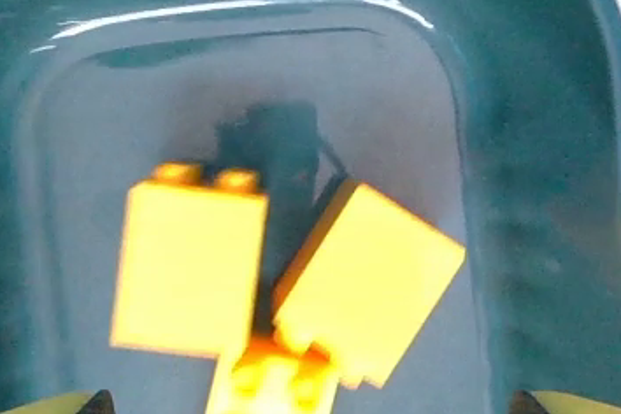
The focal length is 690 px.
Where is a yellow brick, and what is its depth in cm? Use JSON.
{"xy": [358, 292], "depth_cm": 16.9}
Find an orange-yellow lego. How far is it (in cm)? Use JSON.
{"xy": [272, 393], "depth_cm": 18.0}
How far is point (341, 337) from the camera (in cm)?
17.0
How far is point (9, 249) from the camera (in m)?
0.19
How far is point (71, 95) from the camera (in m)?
0.19
